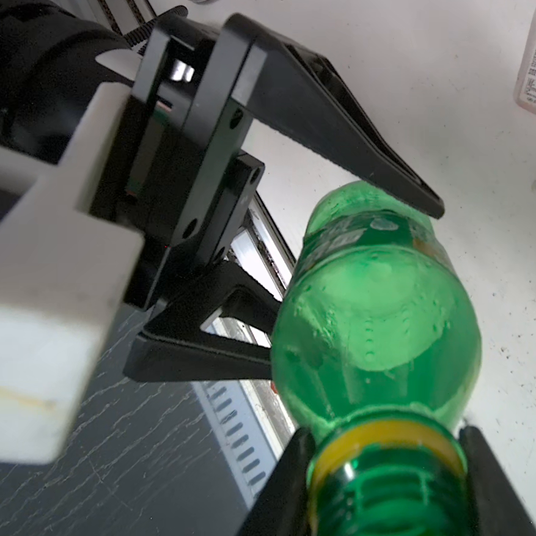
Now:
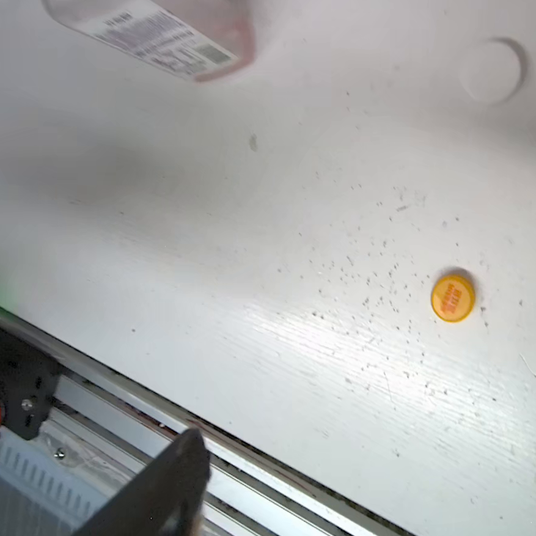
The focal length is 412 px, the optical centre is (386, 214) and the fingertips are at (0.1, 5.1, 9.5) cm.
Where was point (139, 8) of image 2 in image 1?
out of view
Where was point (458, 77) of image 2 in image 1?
out of view
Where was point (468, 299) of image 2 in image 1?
out of view
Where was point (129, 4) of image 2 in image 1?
out of view
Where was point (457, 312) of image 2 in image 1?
out of view
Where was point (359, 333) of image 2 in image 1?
[532, 393]
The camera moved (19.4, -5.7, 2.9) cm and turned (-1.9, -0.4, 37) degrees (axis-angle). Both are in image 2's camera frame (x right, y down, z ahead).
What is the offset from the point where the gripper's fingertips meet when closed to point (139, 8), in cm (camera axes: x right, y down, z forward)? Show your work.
Match in image 1: out of view, so can't triangulate
Depth by eye ≈ 23.6 cm
Right of the camera ≈ -14.2 cm
Down from the camera ≈ -11.0 cm
Offset = (right, down, depth) - fingertips = (-14.2, -11.0, 23.6) - (0.1, 5.1, 9.5) = (-14.3, -16.1, 14.1) cm
Between the fingers? no
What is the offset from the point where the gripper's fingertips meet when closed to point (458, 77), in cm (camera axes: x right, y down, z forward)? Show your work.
Match in image 1: out of view, so can't triangulate
Depth by eye ≈ 29.1 cm
Right of the camera ≈ 5.0 cm
Down from the camera ≈ -9.0 cm
Offset = (right, down, depth) - fingertips = (5.0, -9.0, 29.1) - (0.1, 5.1, 9.5) = (4.9, -14.1, 19.6) cm
Between the fingers? no
